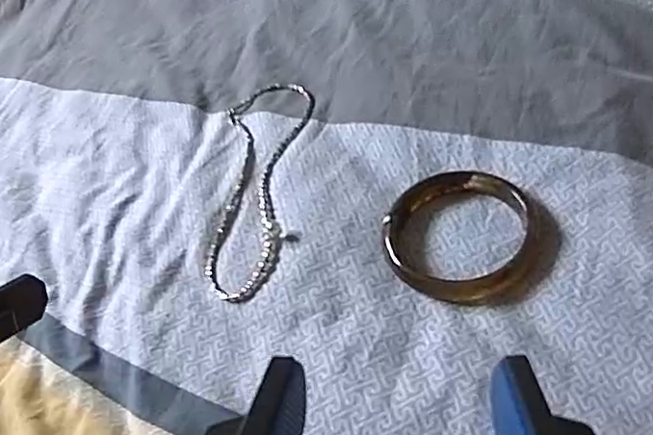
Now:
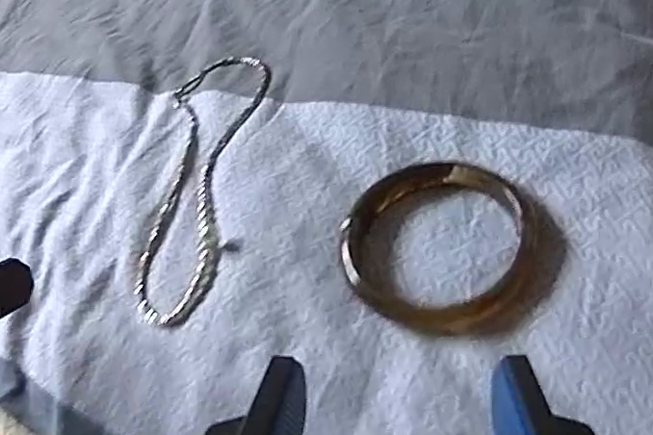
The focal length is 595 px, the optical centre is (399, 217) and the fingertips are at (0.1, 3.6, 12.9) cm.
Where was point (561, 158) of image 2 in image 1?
[558, 169]
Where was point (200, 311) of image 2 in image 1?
[265, 289]
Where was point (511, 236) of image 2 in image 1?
[519, 230]
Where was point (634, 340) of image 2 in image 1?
[616, 306]
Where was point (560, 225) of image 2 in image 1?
[557, 221]
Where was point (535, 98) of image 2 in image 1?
[537, 122]
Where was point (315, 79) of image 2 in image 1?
[354, 104]
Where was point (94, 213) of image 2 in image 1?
[162, 212]
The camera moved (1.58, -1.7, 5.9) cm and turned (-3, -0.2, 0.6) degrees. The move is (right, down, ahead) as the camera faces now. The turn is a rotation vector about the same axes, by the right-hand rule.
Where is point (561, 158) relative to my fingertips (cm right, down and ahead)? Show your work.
Same point in image 1: (558, 169)
Lens distortion: small
Without the rotation = (558, 169) rotated by (3, 0.2, -0.6) degrees = (560, 136)
Shift in y = 136 − 158 = -22 px
Pixels from centre = 136 − 217 = -81 px
Depth = (focal length × move down − pixels from centre × move ahead) ÷ shift = (595 × (-1.7) − (-81) × 5.9) ÷ (-22) = (-1011.5 − (-477.9)) ÷ (-22) = -533.6 ÷ (-22) = 24.3 cm
Right of the camera ≈ 6.8 cm
Down from the camera ≈ -2.5 cm
From the fingertips = (right, down, depth) − fingertips = (6.8, -2.5, 24.3) − (0.1, 3.6, 12.9) = (6.7, -6.1, 11.4) cm
Between the fingers? no
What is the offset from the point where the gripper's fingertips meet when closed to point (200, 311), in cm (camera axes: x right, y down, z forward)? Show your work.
Same point in image 1: (265, 289)
Lens distortion: too large to triangulate
Depth by eye ≈ 23.0 cm
Right of the camera ≈ -8.1 cm
Down from the camera ≈ 3.8 cm
From the fingertips = (right, down, depth) − fingertips = (-8.1, 3.8, 23.0) − (0.1, 3.6, 12.9) = (-8.2, 0.2, 10.1) cm
Between the fingers? no
